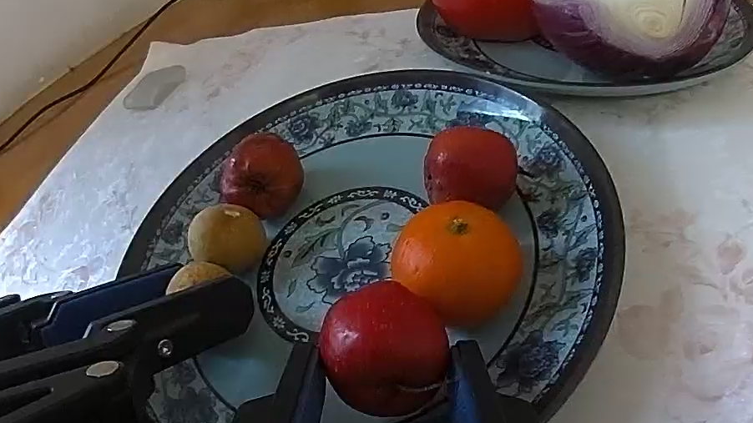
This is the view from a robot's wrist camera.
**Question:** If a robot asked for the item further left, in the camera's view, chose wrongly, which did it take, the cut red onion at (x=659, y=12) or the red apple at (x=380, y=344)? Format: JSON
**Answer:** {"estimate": "the cut red onion"}

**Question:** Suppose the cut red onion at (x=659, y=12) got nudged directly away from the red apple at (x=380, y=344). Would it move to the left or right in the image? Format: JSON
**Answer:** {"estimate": "right"}

